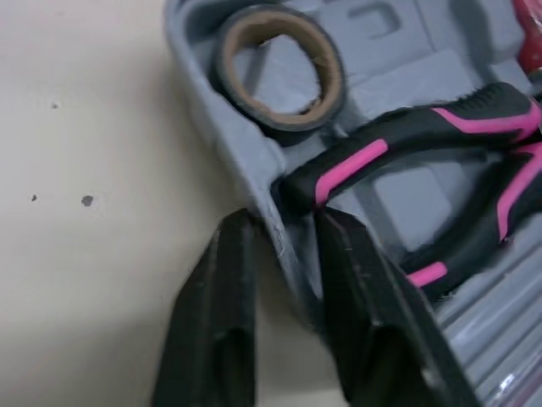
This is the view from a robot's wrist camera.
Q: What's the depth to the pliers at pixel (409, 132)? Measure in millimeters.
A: The pliers at pixel (409, 132) has a depth from the camera of 102 mm.
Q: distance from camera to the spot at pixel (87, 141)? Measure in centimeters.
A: In this image, the depth of the spot at pixel (87, 141) is roughly 9.7 cm.
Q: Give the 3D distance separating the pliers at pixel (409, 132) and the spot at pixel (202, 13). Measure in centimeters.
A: As the crow flies, the pliers at pixel (409, 132) to the spot at pixel (202, 13) is 7.1 cm.
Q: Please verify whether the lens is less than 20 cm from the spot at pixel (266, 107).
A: yes
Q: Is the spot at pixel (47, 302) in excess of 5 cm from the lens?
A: yes
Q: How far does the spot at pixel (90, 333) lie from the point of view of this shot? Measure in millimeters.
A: The spot at pixel (90, 333) has a depth from the camera of 87 mm.
